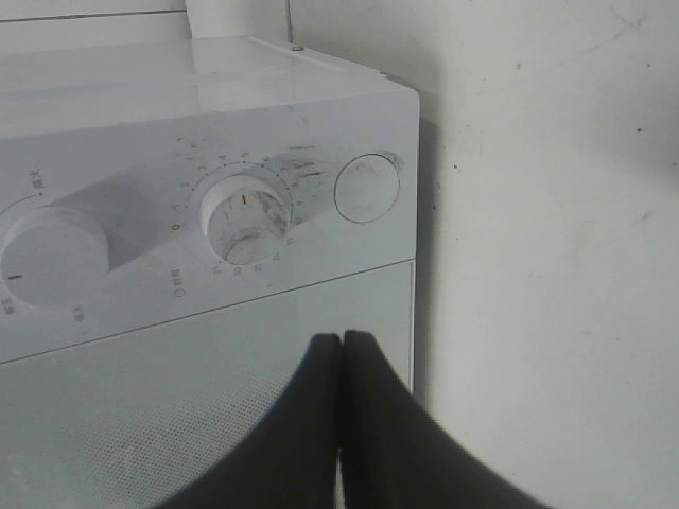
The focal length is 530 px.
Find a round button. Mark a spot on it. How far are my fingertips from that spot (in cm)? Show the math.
Where the fingertips would meet: pixel (340, 371), depth ~ 12.0 cm
Round button: pixel (366, 186), depth ~ 25.7 cm
Forward = object depth - fingertip depth = 25.7 - 12.0 = 13.7 cm
Right of the fingertips ~ 1.3 cm
Down from the fingertips ~ -5.5 cm
Distance = sqrt(forward**2 + right**2 + down**2) = sqrt(13.7**2 + 1.3**2 + (-5.5)**2) = 14.8 cm
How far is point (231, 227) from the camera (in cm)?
22.1
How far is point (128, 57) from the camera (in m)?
0.361
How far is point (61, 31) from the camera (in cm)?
84.9
